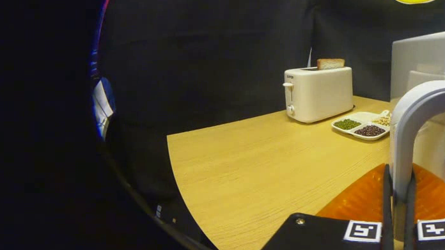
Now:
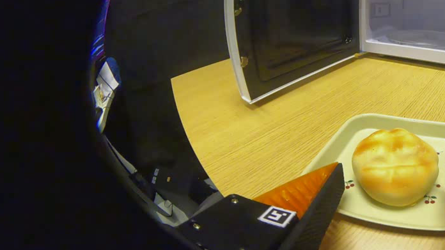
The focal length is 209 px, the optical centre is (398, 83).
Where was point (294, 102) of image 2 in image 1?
hidden
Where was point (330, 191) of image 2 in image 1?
on the gripper
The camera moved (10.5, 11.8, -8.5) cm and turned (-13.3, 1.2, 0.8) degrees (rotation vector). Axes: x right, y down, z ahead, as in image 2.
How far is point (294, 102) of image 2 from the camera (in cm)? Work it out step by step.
Same point in image 1: hidden, so can't triangulate
Depth by eye ≈ 31.6 cm
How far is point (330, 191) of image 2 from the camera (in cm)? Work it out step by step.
Same point in image 1: it moves with the camera, so can't triangulate
Depth by eye ≈ 10.6 cm
